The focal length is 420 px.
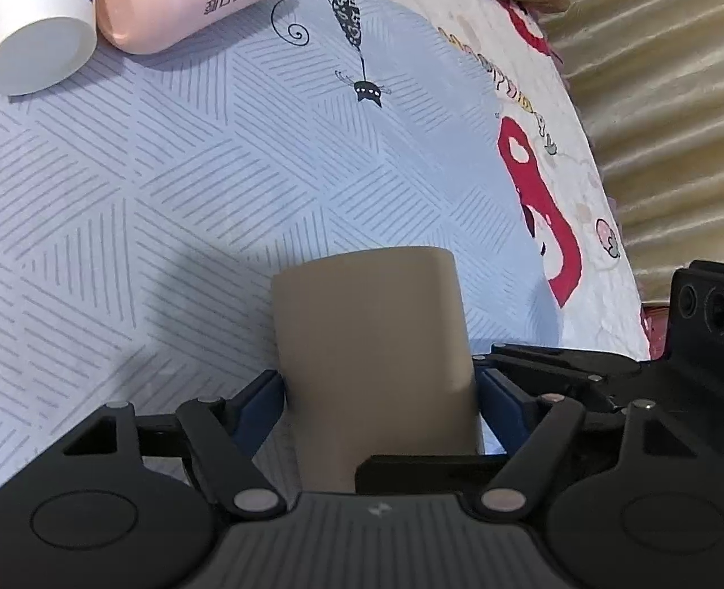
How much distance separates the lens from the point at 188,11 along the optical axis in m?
0.14

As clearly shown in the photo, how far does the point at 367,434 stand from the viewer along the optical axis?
0.13 meters

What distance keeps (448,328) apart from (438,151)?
0.21 meters

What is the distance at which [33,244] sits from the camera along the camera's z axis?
125 mm

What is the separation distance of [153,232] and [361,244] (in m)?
0.11

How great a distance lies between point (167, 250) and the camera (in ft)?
0.53

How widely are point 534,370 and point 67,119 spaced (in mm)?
245

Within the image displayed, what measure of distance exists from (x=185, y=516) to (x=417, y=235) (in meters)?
0.23

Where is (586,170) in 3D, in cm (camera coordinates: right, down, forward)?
(36.6, -20.1, 59.7)

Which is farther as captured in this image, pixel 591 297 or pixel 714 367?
pixel 591 297

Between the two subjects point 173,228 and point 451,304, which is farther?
point 173,228

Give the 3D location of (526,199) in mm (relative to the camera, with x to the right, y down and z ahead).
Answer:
(183, -106, 436)

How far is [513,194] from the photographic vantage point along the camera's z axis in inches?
14.18

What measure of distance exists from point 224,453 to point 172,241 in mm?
117

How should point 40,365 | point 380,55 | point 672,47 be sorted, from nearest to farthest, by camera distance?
point 40,365
point 380,55
point 672,47

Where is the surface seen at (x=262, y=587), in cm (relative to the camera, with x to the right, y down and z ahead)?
(-1.3, 3.8, 4.4)

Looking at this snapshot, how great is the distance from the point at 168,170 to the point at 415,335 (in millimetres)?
129

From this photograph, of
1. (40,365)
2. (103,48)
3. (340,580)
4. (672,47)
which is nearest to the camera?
(340,580)

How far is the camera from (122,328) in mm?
144

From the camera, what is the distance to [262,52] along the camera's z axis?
0.702 feet

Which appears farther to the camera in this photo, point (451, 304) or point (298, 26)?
point (298, 26)

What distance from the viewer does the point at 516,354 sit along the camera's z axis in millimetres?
215

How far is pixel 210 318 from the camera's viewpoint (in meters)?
0.17
